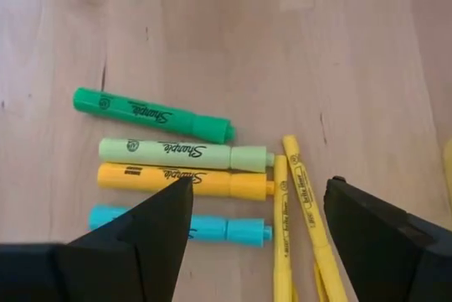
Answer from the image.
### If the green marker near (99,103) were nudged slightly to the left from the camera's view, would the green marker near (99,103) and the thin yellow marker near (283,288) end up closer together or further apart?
further apart

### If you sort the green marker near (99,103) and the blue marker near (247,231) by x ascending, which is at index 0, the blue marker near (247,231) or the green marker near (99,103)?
the green marker

